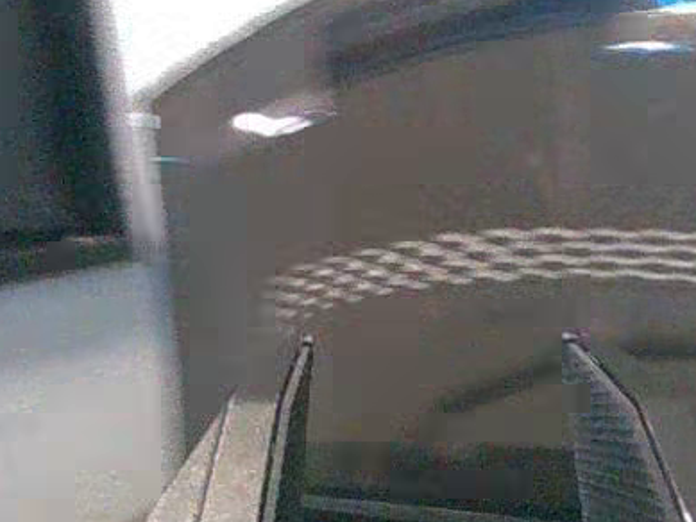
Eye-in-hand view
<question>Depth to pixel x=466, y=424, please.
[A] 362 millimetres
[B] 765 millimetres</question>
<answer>[A] 362 millimetres</answer>
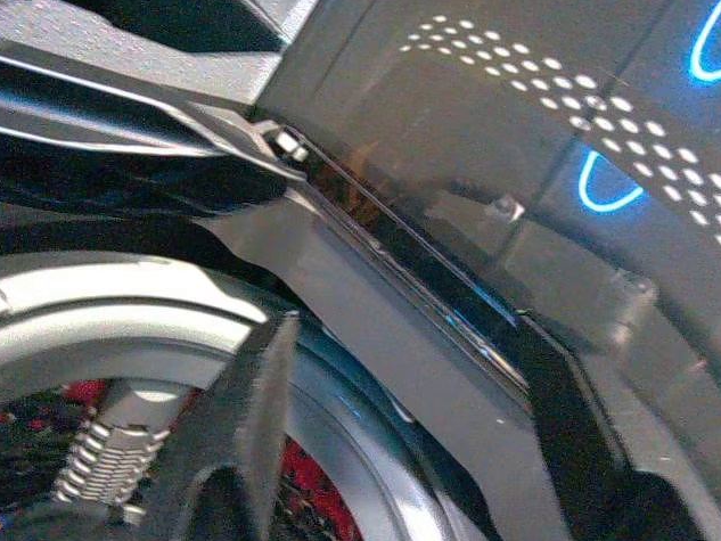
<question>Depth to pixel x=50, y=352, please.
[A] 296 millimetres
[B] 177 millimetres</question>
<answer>[A] 296 millimetres</answer>
